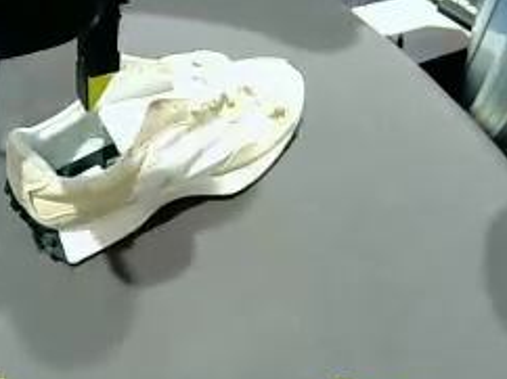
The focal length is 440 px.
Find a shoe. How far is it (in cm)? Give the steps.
Position in the image: (189, 130)
Edge pixels: (123, 58), (184, 198)
Size in the image = sqrt((184 - 123)^2 + (198 - 58)^2) = 153 px
Physical size: about 12.8 cm
Depth = focal length * physical size / size in the image = 440 * 12.8 / 153 = 36.8 cm
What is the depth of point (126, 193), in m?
0.34
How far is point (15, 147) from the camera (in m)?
0.30
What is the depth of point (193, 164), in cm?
35.7
